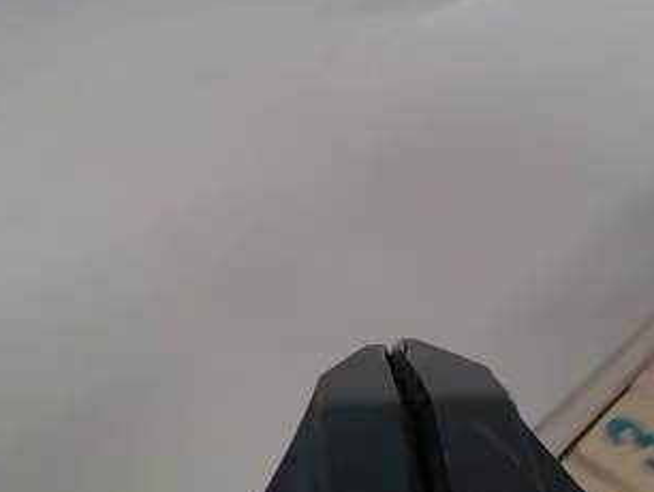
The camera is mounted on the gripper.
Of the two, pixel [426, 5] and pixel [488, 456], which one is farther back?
Looks like pixel [426, 5].
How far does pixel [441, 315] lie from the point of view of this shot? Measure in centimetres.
The camera is 27.0 cm from pixel [441, 315].
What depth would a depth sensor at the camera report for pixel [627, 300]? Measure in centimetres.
Somewhere near 29.4 cm.
